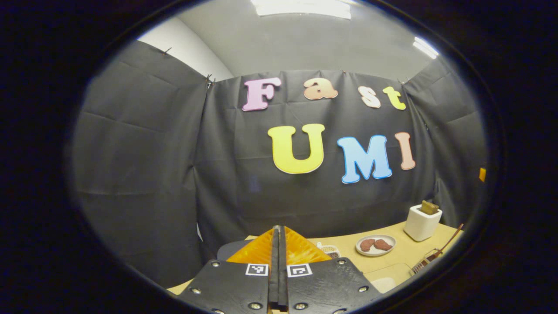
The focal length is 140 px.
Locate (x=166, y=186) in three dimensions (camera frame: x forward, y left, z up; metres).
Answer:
(0.596, 0.657, -0.188)

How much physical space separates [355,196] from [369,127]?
527 mm

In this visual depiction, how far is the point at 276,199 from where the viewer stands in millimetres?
776

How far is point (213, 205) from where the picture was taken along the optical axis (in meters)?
0.83

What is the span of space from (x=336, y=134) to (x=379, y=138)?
0.32 meters

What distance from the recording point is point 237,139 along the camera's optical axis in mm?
878

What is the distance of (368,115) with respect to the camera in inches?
32.06

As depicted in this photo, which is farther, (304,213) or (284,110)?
(284,110)

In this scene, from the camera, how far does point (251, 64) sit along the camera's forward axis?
2.08 metres

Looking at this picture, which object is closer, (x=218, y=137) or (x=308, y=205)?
(x=308, y=205)

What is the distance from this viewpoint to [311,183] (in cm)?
76.4

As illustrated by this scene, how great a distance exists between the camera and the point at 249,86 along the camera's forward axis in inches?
37.86

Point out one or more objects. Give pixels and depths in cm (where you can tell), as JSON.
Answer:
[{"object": "dark rice cooker lid", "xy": [226, 251]}, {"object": "small dish", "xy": [329, 250], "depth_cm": 44.5}]

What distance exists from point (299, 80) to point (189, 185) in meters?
1.18

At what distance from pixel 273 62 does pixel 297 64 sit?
44.3 cm

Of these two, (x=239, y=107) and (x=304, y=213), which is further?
(x=239, y=107)

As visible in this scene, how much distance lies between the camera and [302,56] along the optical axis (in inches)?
70.12

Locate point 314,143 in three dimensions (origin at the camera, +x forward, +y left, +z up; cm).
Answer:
(82.7, -21.2, 9.5)
